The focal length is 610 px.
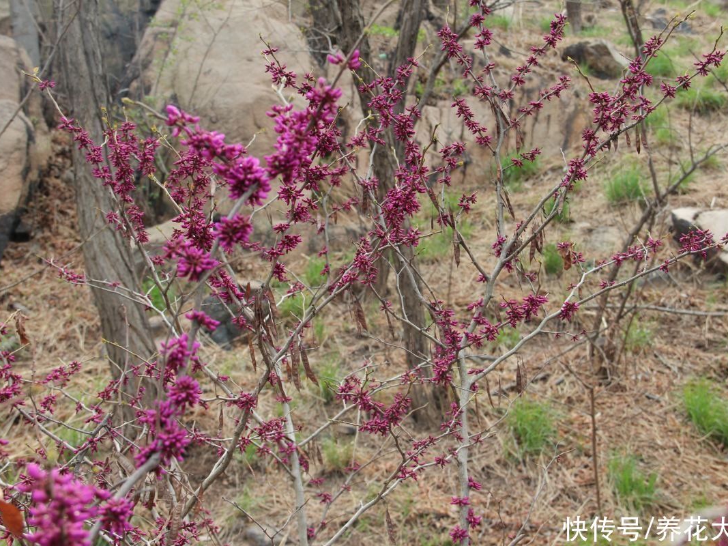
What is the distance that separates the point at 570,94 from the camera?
23.8ft

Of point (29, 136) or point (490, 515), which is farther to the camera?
point (29, 136)

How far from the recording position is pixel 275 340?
7.53ft

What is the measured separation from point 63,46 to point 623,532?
4.79m

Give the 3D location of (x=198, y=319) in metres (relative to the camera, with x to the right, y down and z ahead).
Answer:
(-0.30, 0.08, 1.10)

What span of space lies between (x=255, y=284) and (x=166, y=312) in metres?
1.31

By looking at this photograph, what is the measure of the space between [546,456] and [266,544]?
178cm

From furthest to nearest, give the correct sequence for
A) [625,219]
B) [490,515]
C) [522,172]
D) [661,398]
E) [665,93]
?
[522,172] → [625,219] → [661,398] → [490,515] → [665,93]

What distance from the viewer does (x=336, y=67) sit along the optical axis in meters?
7.00

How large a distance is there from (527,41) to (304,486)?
749cm

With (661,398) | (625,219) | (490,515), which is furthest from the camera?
(625,219)

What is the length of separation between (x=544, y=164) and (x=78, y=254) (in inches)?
209

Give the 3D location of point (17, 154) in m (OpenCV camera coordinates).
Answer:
(-3.58, -1.22, 6.31)

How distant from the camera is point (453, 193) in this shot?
644 cm

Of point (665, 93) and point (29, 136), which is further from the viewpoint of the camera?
point (29, 136)

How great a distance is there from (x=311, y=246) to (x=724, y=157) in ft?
14.3

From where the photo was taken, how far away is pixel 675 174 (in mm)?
6022

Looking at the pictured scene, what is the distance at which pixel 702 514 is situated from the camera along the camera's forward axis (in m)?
1.14

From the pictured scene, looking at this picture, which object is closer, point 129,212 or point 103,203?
point 129,212

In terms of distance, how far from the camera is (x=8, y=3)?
8.45 m

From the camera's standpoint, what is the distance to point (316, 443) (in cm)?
350

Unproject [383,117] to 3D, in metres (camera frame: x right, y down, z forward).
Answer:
(0.07, -0.57, 2.27)

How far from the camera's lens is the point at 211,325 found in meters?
1.12
